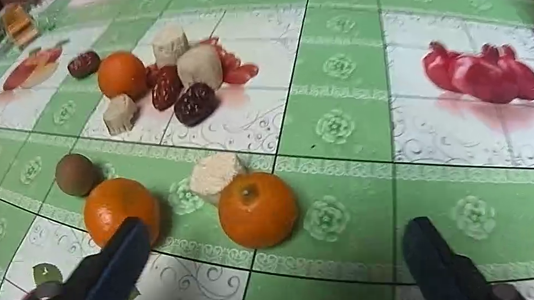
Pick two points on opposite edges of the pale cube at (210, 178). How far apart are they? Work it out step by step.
Physical span ≈ 2.5 cm
Edge pixels: (196, 195), (232, 153)
Apparent span = √((232 - 196)² + (195 - 153)²) = 55 px
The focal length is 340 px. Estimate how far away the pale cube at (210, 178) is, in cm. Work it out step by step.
Depth = focal length · physical span / apparent span = 340 · 2.5 / 55 = 15.5 cm
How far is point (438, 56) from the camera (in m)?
0.201
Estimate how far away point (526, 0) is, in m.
0.245
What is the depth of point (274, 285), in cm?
12.3
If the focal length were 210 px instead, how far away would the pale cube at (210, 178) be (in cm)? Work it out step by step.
Depth = focal length · physical span / apparent span = 210 · 2.5 / 55 = 9.5 cm
